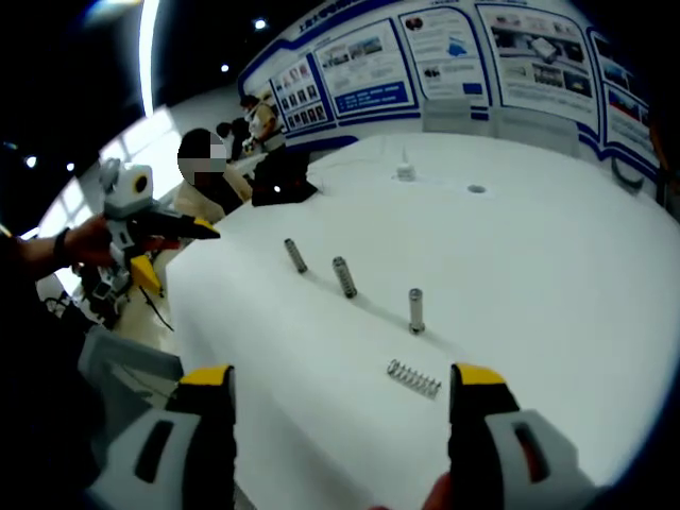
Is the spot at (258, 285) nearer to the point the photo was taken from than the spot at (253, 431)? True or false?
False
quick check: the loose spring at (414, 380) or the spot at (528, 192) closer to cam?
The loose spring at (414, 380)
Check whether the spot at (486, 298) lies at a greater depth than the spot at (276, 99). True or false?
False
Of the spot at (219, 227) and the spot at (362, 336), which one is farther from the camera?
The spot at (219, 227)
